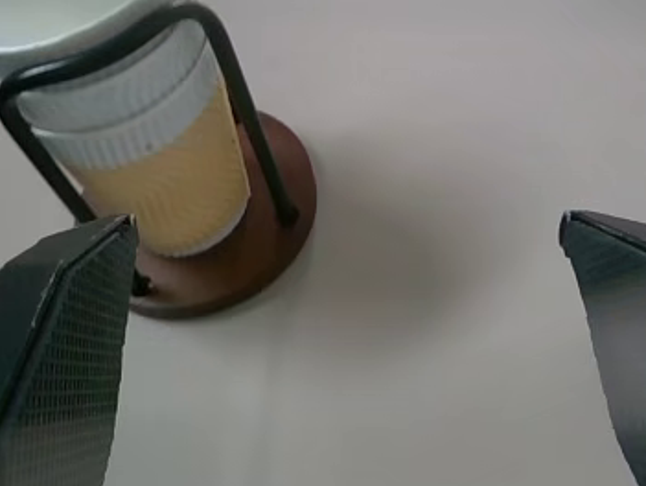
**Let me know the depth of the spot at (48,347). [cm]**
About 6.8 centimetres from the camera.

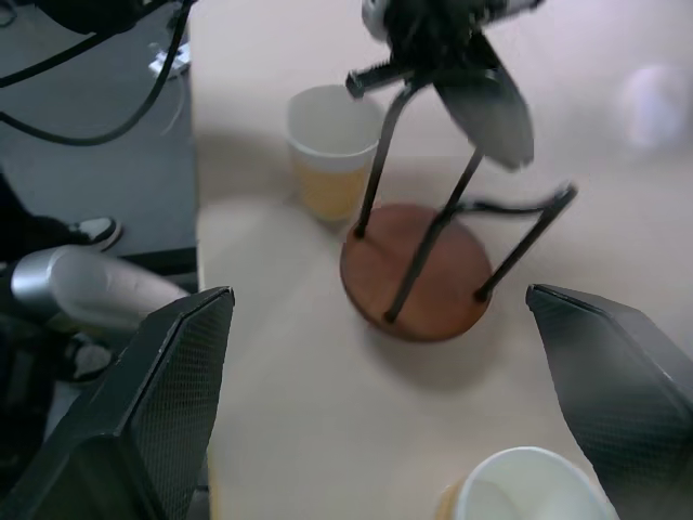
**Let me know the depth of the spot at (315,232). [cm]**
About 34.9 centimetres from the camera.

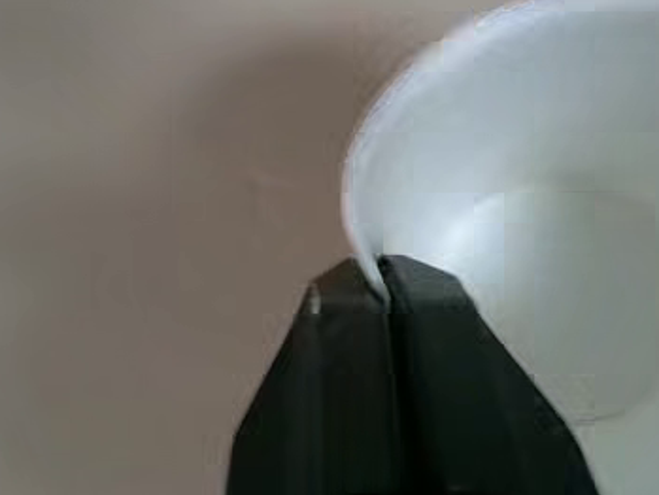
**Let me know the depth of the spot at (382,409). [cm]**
About 6.6 centimetres from the camera.

